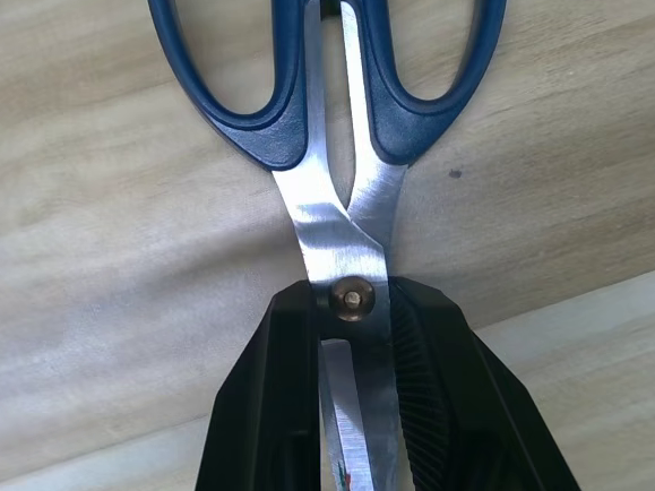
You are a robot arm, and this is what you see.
point (x=399, y=109) camera range ... 0.098 m
point (x=91, y=393) camera depth ... 0.109 m
point (x=463, y=69) z-depth ... 0.102 m
point (x=198, y=317) depth value ... 0.108 m
measured depth of point (x=291, y=258) ... 0.105 m
lens-to-point (x=506, y=69) distance ... 0.106 m
point (x=319, y=255) z distance from camera ... 0.097 m
